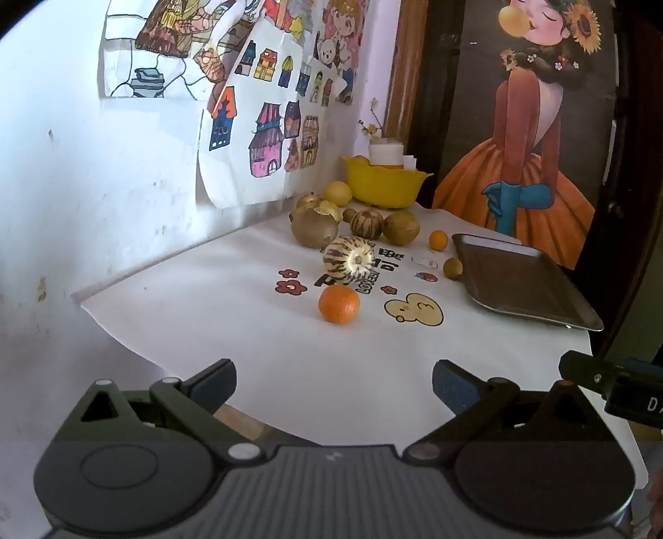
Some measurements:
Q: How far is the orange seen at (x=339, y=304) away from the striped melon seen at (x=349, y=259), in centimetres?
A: 6.9 cm
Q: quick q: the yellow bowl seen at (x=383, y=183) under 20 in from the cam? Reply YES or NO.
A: NO
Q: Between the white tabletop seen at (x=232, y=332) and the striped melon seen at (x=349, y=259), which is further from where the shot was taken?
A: The striped melon
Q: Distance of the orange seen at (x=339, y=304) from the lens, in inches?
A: 9.8 in
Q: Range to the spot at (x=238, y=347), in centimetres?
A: 21.3 cm
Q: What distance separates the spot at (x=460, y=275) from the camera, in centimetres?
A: 38.3 cm
